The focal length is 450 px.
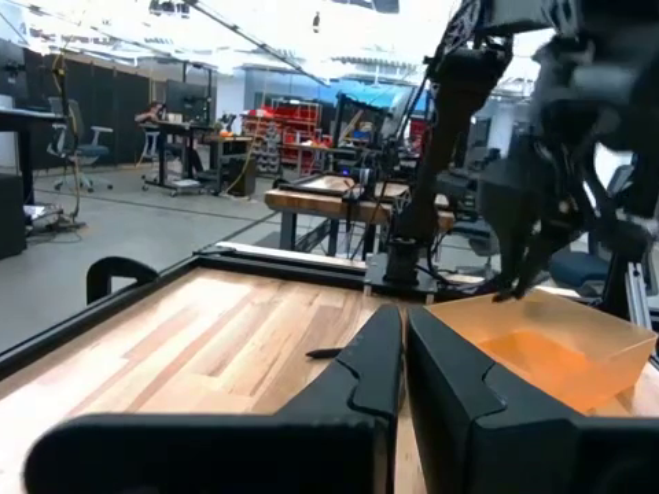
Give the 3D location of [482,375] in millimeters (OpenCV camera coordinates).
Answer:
(24, 20, 67)

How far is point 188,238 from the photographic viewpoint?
3.871 meters

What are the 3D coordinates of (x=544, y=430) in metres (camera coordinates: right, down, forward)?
(0.018, 0.016, 0.036)

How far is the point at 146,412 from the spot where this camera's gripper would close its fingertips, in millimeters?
364

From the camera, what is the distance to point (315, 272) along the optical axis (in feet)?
2.550

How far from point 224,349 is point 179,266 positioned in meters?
0.263

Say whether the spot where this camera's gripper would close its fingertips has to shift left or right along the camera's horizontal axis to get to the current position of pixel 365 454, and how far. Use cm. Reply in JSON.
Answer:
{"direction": "left", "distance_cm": 1.7}

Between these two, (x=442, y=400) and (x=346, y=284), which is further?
(x=346, y=284)

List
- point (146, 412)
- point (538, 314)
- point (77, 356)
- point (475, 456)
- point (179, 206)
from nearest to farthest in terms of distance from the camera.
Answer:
1. point (475, 456)
2. point (146, 412)
3. point (77, 356)
4. point (538, 314)
5. point (179, 206)

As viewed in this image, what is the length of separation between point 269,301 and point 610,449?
0.651 metres

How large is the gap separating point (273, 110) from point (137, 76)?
1.653 metres

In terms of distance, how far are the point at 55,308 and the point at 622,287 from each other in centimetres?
262.1

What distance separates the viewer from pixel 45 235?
3677 millimetres

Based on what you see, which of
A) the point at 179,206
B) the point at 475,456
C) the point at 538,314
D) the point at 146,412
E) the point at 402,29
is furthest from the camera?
the point at 179,206

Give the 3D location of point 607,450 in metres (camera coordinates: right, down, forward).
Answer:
(0.022, 0.016, 0.033)

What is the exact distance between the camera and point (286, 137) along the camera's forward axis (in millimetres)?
4938

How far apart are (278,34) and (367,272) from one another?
15.455ft

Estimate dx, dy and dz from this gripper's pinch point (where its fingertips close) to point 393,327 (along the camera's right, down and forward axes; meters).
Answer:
(-0.007, -0.004, -0.019)

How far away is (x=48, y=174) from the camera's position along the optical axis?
198.35 inches

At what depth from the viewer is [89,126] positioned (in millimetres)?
4952

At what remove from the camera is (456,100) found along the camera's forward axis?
0.586 m

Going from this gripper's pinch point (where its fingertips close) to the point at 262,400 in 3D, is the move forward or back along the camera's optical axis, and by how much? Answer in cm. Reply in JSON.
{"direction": "forward", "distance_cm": 32.1}

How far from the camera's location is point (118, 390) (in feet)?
1.409

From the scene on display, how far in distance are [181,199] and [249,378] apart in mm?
5139

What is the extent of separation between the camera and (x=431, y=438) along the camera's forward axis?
0.245 feet

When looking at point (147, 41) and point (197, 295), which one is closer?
point (197, 295)
